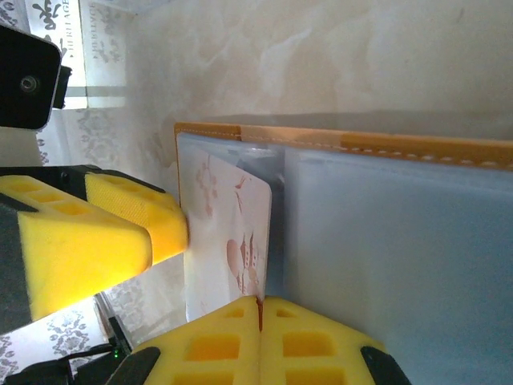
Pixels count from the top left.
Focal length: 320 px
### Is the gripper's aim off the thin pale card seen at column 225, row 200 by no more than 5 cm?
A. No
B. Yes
B

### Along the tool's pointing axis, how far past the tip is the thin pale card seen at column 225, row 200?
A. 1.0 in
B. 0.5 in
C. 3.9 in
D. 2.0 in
A

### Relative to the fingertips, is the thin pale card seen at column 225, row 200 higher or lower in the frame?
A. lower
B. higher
B

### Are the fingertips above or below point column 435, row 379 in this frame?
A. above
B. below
A

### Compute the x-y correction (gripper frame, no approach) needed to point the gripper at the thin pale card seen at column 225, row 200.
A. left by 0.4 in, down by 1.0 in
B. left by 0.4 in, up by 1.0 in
B

